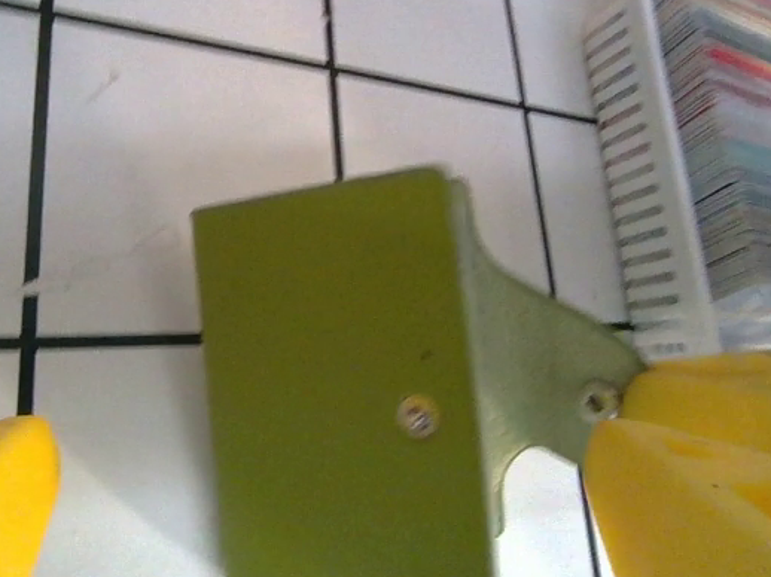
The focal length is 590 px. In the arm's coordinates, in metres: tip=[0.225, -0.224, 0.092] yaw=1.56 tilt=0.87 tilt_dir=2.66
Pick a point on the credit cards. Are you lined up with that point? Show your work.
Credit cards: at (731, 142)
Where the gripper would land if it went straight down: (174, 428)
Error right in the picture ~ 0.199 m
Error up in the picture ~ 0.108 m
Picture right, in the arm's axes = (cos(yaw), sin(yaw)) = (cos(1.56), sin(1.56)) = (0.011, 1.000)
Picture up, in the arm's axes = (-sin(yaw), cos(yaw)) = (-1.000, 0.011)
Move = error right * picture right + error up * picture up = 0.199 * (0.011, 1.000) + 0.108 * (-1.000, 0.011) = (-0.106, 0.200) m
Target = tip + move = (0.225, -0.224) + (-0.106, 0.200) = (0.119, -0.024) m
Length of the move = sqrt((-0.106)**2 + 0.200**2) = 0.226 m
Lined up (within 0.02 m)? 0.226 >= 0.02, so no
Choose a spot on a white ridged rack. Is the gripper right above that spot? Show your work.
White ridged rack: at (634, 158)
Where the gripper would land if it went straight down: (174, 428)
Error right in the picture ~ 0.196 m
Error up in the picture ~ 0.115 m
Picture right, in the arm's axes = (cos(yaw), sin(yaw)) = (cos(1.56), sin(1.56)) = (0.011, 1.000)
Picture up, in the arm's axes = (-sin(yaw), cos(yaw)) = (-1.000, 0.011)
Move = error right * picture right + error up * picture up = 0.196 * (0.011, 1.000) + 0.115 * (-1.000, 0.011) = (-0.113, 0.197) m
Target = tip + move = (0.225, -0.224) + (-0.113, 0.197) = (0.112, -0.027) m
Length of the move = sqrt((-0.113)**2 + 0.197**2) = 0.227 m
Lined up (within 0.02 m)? 0.227 >= 0.02, so no
